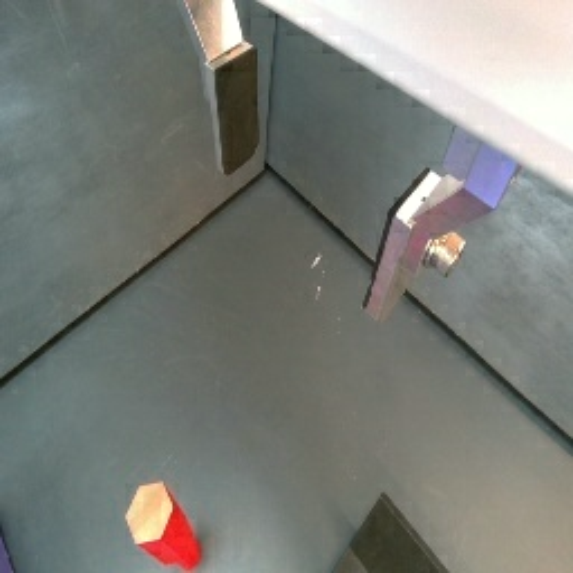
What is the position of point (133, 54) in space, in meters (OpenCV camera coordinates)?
(-0.147, -0.176, 0.348)

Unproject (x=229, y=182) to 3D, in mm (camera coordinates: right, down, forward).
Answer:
(-59, -94, 410)

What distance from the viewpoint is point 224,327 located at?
0.336 metres

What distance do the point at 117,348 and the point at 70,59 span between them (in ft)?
0.673

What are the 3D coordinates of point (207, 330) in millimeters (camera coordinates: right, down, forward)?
(-69, 29, 335)

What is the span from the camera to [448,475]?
0.275 metres

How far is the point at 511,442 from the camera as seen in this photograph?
0.287 m

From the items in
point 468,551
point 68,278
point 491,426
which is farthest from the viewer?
point 68,278

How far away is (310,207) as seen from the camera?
0.415 metres

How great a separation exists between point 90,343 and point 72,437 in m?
0.067

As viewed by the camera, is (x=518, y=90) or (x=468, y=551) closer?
(x=518, y=90)

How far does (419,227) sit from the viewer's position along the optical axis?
0.352ft

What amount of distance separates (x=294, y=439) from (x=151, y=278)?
192mm

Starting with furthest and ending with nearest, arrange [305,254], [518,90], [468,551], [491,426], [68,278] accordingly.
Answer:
[305,254]
[68,278]
[491,426]
[468,551]
[518,90]

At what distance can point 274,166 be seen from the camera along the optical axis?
43.6 centimetres

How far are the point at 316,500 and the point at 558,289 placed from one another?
23.5 cm

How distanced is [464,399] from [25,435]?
1.220 ft

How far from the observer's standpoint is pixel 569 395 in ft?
0.929

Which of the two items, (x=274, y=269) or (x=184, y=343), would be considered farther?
(x=274, y=269)

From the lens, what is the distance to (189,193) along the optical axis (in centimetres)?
38.4

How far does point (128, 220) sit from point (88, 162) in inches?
2.09

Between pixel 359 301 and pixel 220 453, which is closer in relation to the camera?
pixel 220 453

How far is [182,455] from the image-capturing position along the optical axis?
280 millimetres
